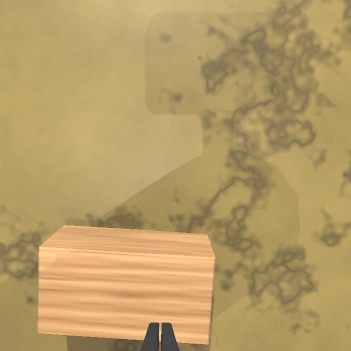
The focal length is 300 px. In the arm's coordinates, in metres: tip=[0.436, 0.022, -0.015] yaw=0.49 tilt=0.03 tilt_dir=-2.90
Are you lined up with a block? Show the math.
Block: pixel (125, 283)
Spot straight below the gripper: (162, 300)
Offset right in the image ≈ -0.018 m
Offset up in the image ≈ 0.009 m
Image right, in the arm's axes = (cos(yaw), sin(yaw)) = (cos(0.49), sin(0.49)) = (0.882, 0.471)
Image up, in the arm's axes = (-sin(yaw), cos(yaw)) = (-0.471, 0.882)
Move = offset right × image right + offset up × image up = -0.018 × (0.882, 0.471) + 0.009 × (-0.471, 0.882) = (-0.020, -0.001) m
Target = tip + move = (0.436, 0.022) + (-0.020, -0.001) = (0.416, 0.021) m
Distance to move = √((-0.020)² + (-0.001)²) = 0.02002 m
Lined up (within 0.02 m)? 0.02002 ≥ 0.02, so no
